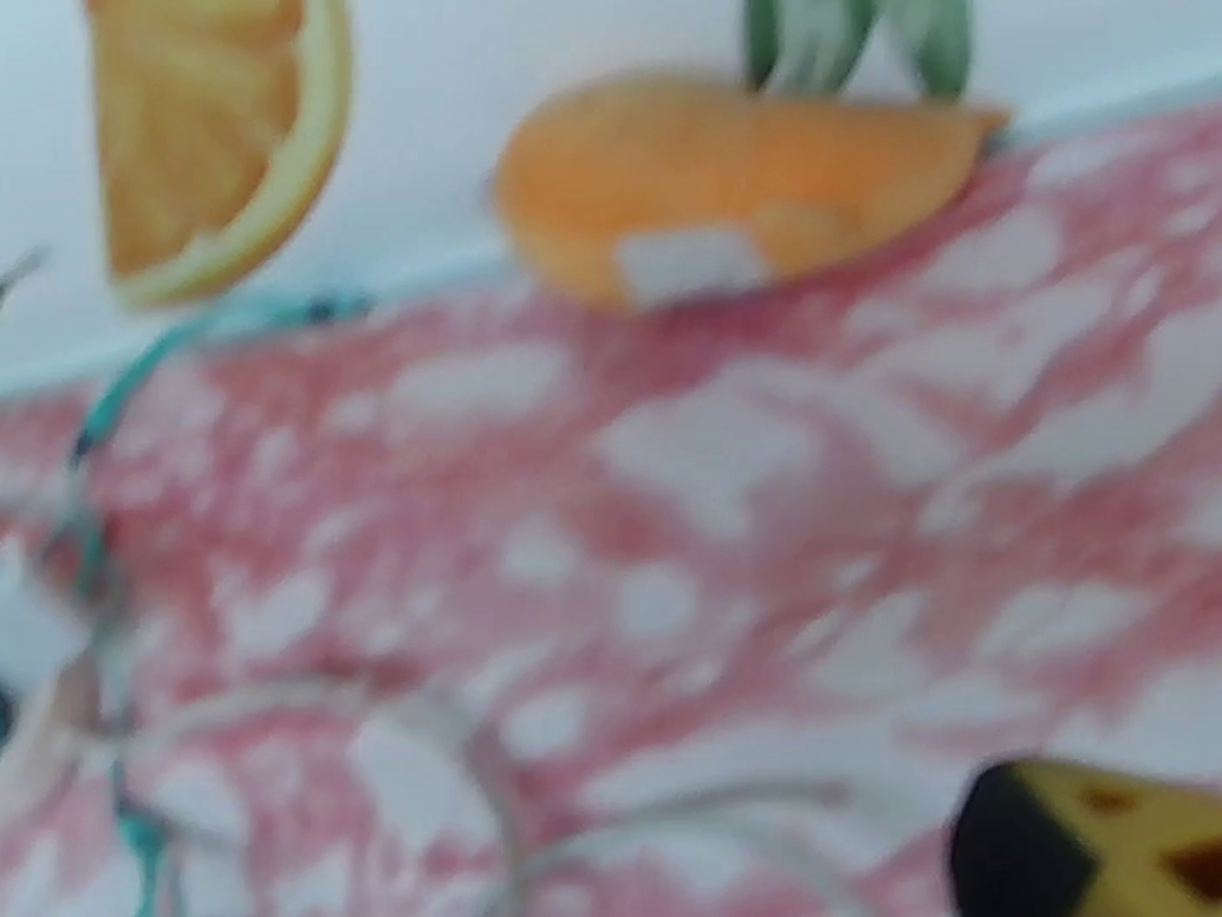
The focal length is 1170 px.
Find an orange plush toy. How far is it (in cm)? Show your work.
Position in the image: (640, 191)
Opposite edges: (737, 91), (771, 282)
Size in the image = √((771 − 737)² + (282 − 91)²) = 194 px
Physical size ≈ 7.5 cm
Depth = focal length × physical size / size in the image = 1170 × 7.5 / 194 = 45.2 cm
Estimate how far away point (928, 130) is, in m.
0.433
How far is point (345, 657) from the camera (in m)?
0.426
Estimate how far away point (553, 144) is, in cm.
44.5
